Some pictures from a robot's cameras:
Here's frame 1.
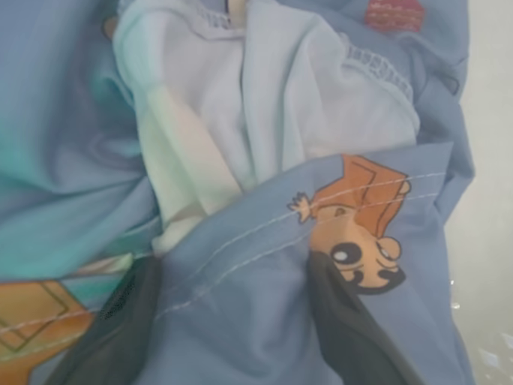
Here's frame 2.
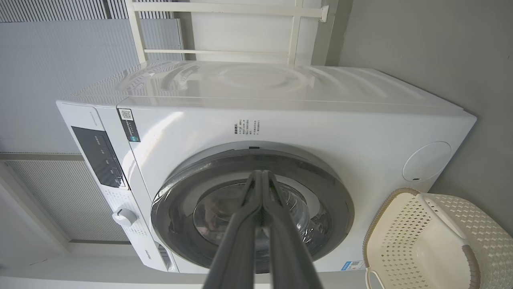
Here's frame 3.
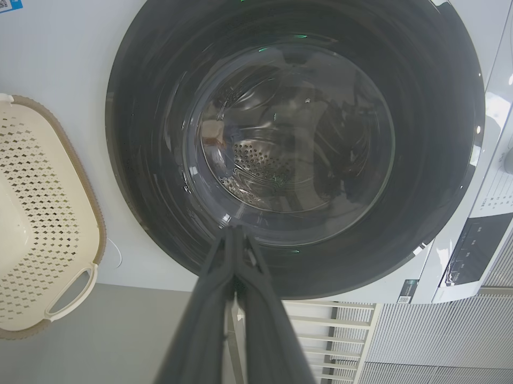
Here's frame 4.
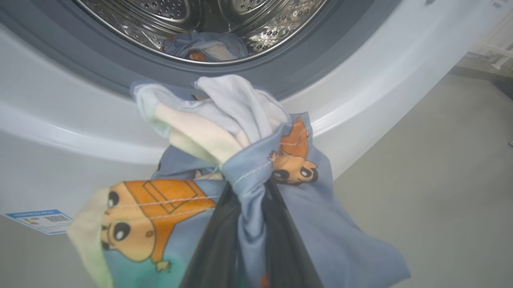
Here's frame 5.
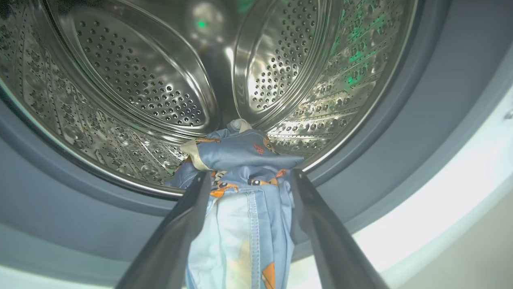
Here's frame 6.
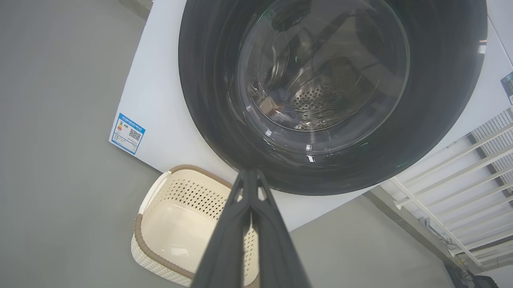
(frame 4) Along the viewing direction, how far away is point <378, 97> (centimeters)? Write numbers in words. twenty-five centimetres
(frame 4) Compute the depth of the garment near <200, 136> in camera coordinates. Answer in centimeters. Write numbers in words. eight centimetres
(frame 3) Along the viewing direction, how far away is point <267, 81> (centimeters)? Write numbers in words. thirty-five centimetres
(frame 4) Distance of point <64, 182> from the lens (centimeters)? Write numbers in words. twenty-three centimetres
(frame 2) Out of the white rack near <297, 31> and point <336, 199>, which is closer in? point <336, 199>
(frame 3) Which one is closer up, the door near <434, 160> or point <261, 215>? the door near <434, 160>
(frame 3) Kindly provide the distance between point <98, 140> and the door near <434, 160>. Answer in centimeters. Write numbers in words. forty-six centimetres
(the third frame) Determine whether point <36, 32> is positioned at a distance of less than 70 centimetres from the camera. yes
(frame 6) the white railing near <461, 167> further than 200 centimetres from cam no
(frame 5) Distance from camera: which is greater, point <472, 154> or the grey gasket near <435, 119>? point <472, 154>
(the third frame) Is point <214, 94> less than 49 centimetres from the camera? yes
